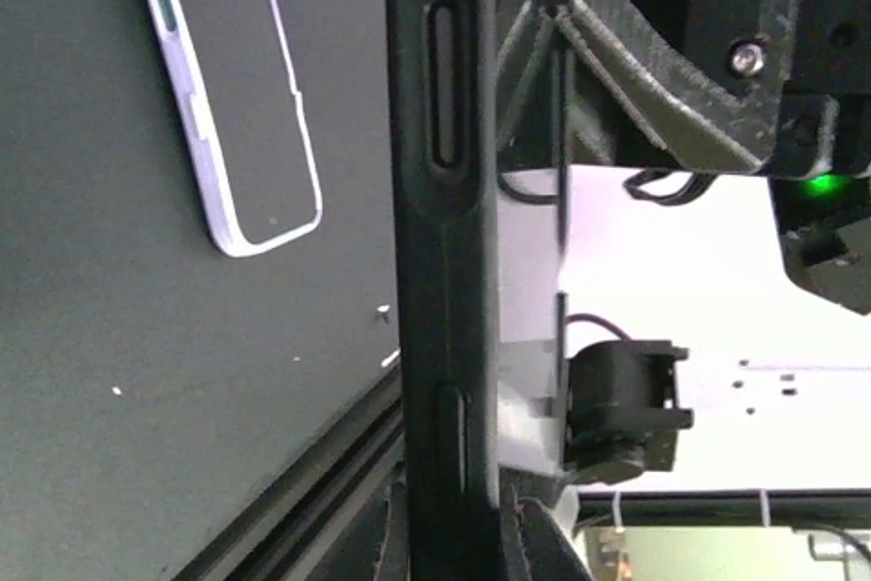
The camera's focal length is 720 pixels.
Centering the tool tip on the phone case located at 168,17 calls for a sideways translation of 10.5 centimetres left.
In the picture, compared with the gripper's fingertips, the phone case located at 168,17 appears higher.
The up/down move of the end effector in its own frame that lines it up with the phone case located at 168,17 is 4.8 centimetres up.
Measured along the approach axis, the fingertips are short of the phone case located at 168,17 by 20.2 centimetres.
